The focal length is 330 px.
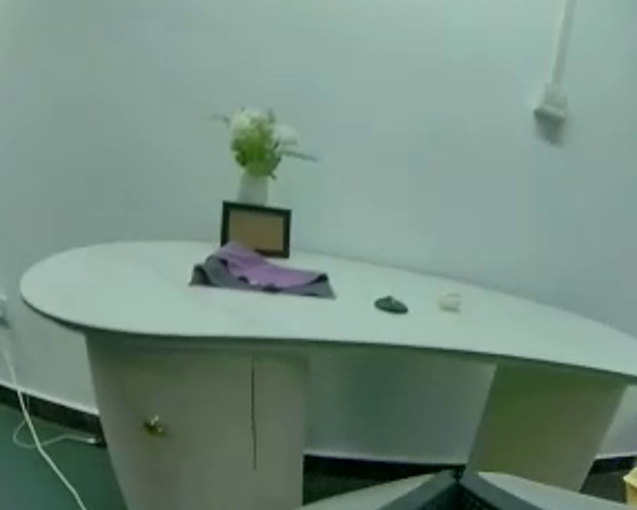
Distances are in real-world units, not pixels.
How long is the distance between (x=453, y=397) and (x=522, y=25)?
1.169m

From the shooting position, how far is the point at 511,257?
867mm

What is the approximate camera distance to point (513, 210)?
0.850 m

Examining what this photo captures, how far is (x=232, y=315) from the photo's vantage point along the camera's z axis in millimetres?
417

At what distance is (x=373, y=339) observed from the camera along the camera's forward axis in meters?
0.384

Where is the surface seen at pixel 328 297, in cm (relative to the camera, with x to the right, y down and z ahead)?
(1.4, 6.6, 54.1)

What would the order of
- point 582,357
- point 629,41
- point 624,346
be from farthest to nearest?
point 629,41 → point 624,346 → point 582,357

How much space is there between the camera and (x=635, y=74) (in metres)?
0.723

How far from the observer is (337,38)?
0.865 m

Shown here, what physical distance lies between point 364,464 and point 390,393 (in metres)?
0.297

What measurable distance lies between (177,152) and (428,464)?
124.7cm

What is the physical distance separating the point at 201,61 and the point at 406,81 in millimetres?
554

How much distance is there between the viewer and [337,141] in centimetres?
90.0

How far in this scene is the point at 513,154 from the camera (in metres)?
0.832

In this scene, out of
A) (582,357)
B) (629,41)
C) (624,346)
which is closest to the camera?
(582,357)

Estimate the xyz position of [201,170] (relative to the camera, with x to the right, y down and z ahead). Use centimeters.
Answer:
(-32.0, -22.8, 96.2)

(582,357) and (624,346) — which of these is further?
(624,346)

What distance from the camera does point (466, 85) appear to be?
82.9 centimetres

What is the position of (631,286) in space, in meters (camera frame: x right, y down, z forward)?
(1.041, 0.069, 0.806)

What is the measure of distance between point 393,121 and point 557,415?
808 millimetres

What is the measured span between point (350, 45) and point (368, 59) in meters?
0.060

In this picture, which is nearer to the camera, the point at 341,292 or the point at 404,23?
the point at 341,292

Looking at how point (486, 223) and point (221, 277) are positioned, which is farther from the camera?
point (486, 223)
